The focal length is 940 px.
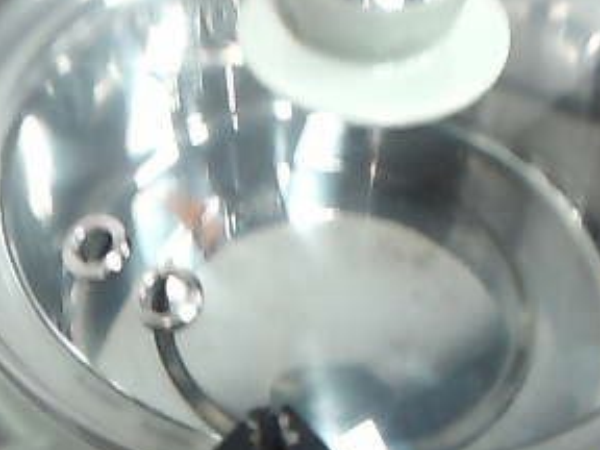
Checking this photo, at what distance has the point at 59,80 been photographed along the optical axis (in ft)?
0.984

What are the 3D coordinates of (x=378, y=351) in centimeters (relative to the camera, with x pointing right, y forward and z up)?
(2.6, 31.1, -4.2)

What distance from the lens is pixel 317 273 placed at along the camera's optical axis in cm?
31.9

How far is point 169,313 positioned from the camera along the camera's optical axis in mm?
289

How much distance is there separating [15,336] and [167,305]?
0.074 m

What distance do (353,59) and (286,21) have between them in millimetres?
21

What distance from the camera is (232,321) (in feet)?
0.999

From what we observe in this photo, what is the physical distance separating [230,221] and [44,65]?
0.078 metres

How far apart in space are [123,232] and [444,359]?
11.3 cm

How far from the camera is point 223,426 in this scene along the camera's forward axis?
0.280m

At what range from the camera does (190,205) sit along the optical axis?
315mm

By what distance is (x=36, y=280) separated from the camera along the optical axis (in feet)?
0.808

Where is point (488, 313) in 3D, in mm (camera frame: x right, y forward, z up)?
(63, 318, -30)

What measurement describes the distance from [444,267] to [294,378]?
0.067 meters

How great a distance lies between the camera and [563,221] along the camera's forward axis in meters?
0.311

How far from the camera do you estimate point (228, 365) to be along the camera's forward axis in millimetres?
296

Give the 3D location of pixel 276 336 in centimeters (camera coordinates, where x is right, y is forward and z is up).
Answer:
(-0.8, 30.6, -3.6)

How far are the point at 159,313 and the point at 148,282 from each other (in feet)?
0.035
